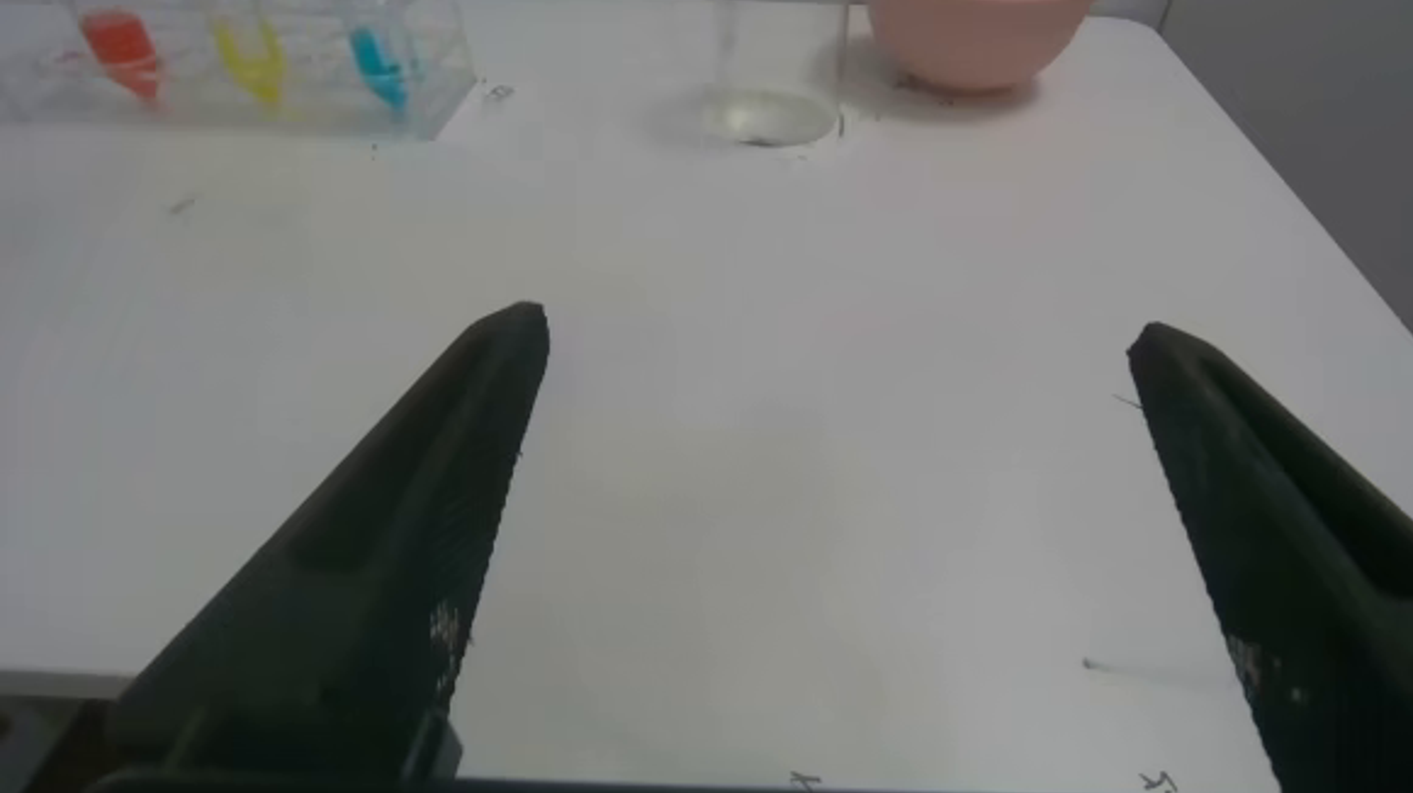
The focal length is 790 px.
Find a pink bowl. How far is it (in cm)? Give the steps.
Location: (976, 40)
Edges: (869, 9), (1085, 9)
Span in the image = 1085 − 869 = 216 px
Physical span ≈ 12.6 cm
Depth = focal length × physical span / span in the image = 790 × 12.6 / 216 = 46.1 cm
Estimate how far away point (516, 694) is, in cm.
22.1
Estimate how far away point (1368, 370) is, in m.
0.331
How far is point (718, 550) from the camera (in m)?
0.257
